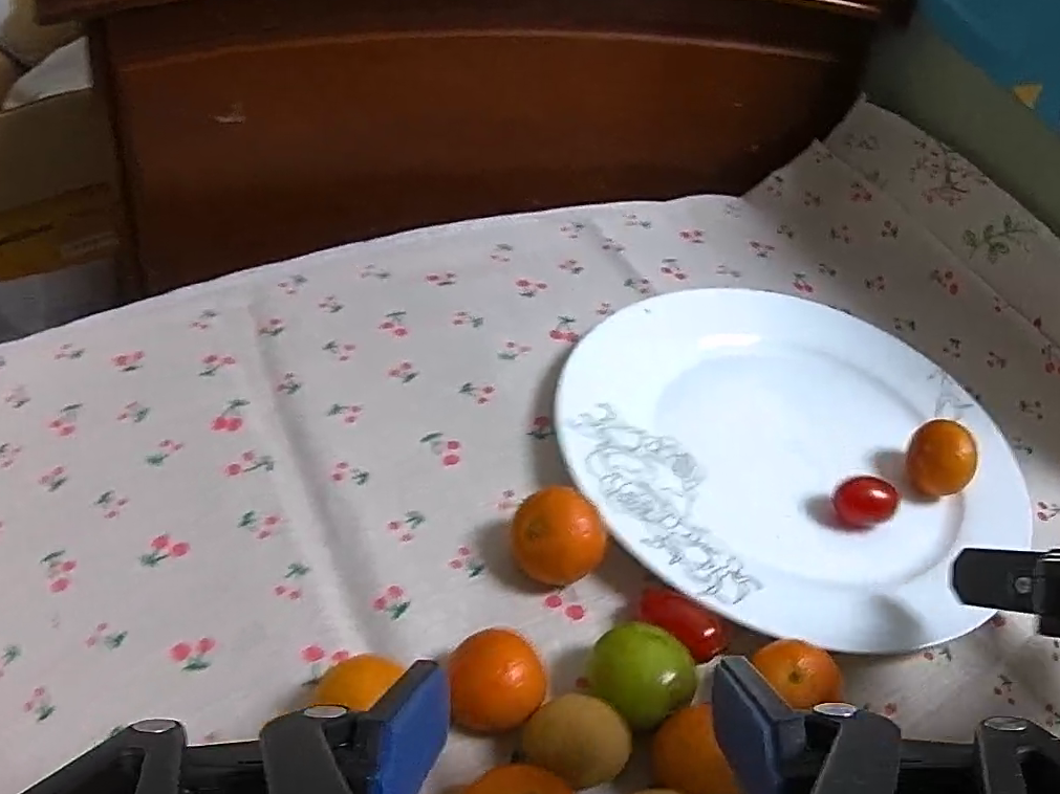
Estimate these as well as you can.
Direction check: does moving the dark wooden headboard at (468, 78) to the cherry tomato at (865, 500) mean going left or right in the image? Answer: right
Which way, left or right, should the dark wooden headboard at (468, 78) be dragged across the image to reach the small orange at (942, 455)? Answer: right
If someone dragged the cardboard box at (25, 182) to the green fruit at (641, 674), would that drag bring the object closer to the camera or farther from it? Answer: closer
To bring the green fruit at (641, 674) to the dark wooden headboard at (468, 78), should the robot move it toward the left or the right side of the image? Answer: left
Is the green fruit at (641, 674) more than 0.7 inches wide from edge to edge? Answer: Yes.
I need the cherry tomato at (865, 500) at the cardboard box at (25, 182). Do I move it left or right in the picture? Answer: left
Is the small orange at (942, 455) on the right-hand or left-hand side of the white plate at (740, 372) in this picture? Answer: right
